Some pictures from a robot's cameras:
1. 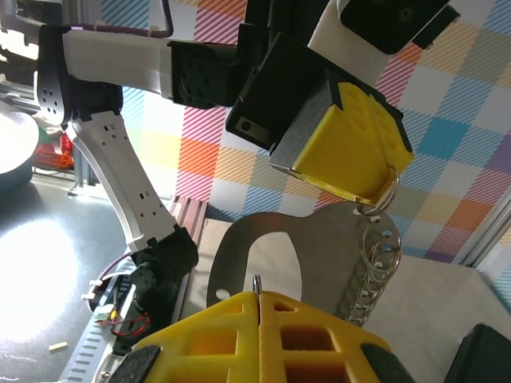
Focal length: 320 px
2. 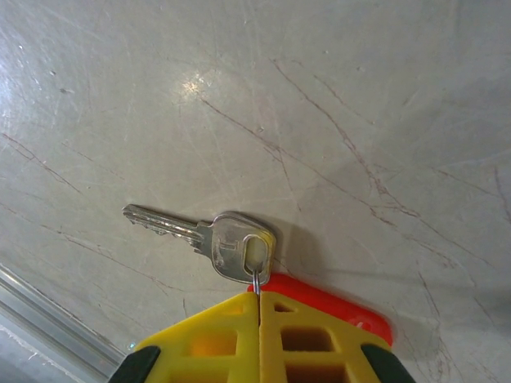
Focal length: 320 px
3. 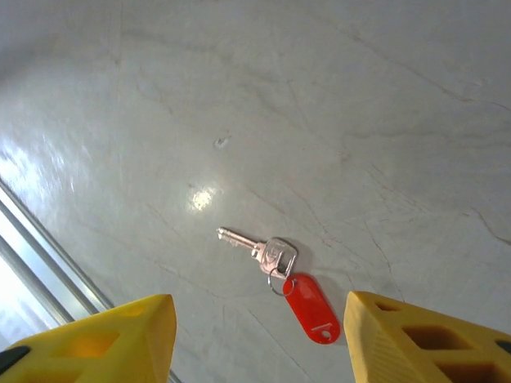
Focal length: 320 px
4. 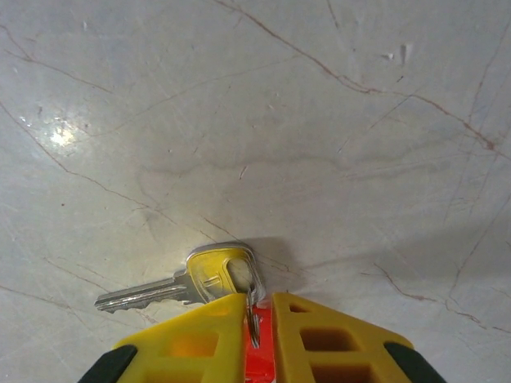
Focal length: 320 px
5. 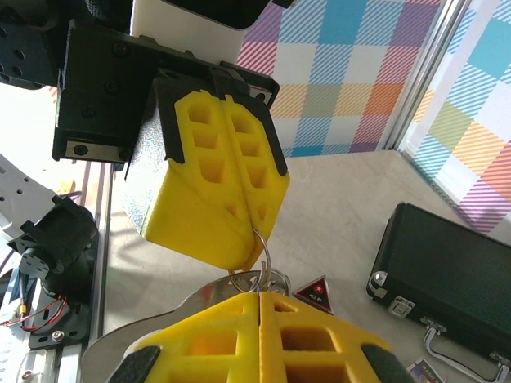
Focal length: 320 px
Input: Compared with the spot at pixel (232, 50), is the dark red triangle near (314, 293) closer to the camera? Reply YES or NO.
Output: NO.
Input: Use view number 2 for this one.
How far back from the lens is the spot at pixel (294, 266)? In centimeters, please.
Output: 10 centimeters.
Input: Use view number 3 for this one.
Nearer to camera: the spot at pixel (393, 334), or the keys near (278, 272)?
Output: The spot at pixel (393, 334).
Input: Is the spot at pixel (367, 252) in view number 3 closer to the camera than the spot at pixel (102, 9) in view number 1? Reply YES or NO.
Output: YES.
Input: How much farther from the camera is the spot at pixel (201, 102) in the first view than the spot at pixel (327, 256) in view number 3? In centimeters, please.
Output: 11 centimeters.
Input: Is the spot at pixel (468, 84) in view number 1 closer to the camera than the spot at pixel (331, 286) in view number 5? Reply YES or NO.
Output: NO.
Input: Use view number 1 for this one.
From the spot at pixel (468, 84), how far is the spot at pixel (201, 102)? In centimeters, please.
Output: 61 centimeters.
